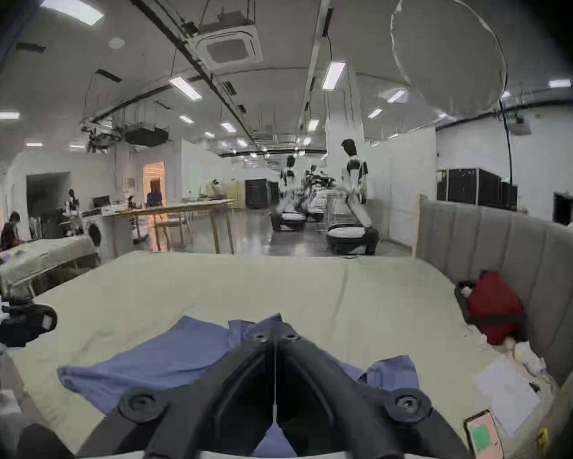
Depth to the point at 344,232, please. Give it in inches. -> 95.5 in
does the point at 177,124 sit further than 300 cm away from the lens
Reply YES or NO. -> YES
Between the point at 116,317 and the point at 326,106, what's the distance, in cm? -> 667.5 cm
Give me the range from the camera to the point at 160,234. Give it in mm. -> 3228 mm
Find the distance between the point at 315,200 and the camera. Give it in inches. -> 199.8 in
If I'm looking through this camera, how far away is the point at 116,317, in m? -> 0.427 m
